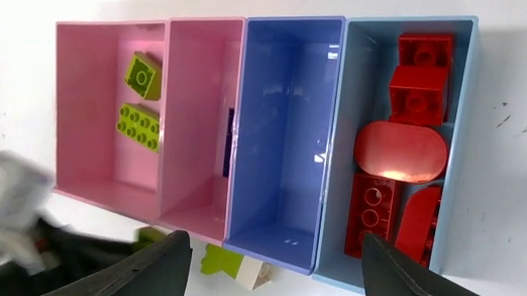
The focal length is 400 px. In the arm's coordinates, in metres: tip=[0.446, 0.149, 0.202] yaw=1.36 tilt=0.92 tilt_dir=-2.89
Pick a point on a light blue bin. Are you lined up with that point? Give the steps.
Light blue bin: pixel (369, 64)
Where the gripper would land if it went straight down: (392, 203)
Error right in the image: about -0.017 m
Error up in the image: about 0.098 m
Image right, in the arm's axes = (cos(yaw), sin(yaw)) = (cos(1.36), sin(1.36)) = (0.209, 0.978)
Image up, in the arm's axes = (-sin(yaw), cos(yaw)) = (-0.978, 0.209)
Move = error right * image right + error up * image up = -0.017 * (0.209, 0.978) + 0.098 * (-0.978, 0.209) = (-0.099, 0.004) m
New position = tip + move = (0.446, 0.149) + (-0.099, 0.004) = (0.347, 0.153) m
Length of the move = sqrt((-0.099)^2 + 0.004^2) = 0.099 m
Lined up (within 0.02 m)? 0.099 >= 0.02, so no
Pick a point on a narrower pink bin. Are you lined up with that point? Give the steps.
Narrower pink bin: pixel (205, 46)
Where the gripper would land if it went straight down: (392, 203)
Error right in the image: about -0.161 m
Error up in the image: about 0.128 m
Image right, in the arm's axes = (cos(yaw), sin(yaw)) = (cos(1.36), sin(1.36)) = (0.209, 0.978)
Image up, in the arm's axes = (-sin(yaw), cos(yaw)) = (-0.978, 0.209)
Move = error right * image right + error up * image up = -0.161 * (0.209, 0.978) + 0.128 * (-0.978, 0.209) = (-0.159, -0.131) m
New position = tip + move = (0.446, 0.149) + (-0.159, -0.131) = (0.287, 0.018) m
Length of the move = sqrt((-0.159)^2 + (-0.131)^2) = 0.206 m
Lined up (within 0.02 m)? 0.206 >= 0.02, so no
